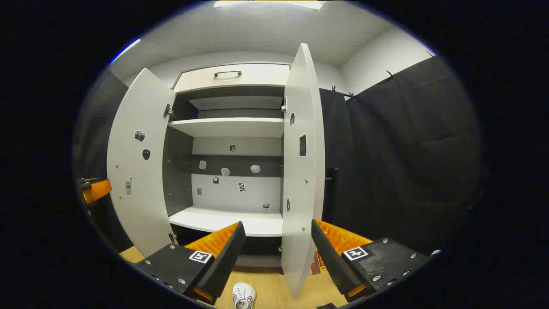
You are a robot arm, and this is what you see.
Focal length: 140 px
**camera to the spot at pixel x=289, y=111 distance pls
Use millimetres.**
~363 mm

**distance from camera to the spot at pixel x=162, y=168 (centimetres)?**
~40.0 cm

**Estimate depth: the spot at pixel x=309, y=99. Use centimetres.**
~20.4 cm

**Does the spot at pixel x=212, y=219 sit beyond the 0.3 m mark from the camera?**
Yes

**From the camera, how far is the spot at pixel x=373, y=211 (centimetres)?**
~69.3 cm

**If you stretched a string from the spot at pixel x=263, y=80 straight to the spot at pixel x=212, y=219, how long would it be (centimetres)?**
~68.5 cm

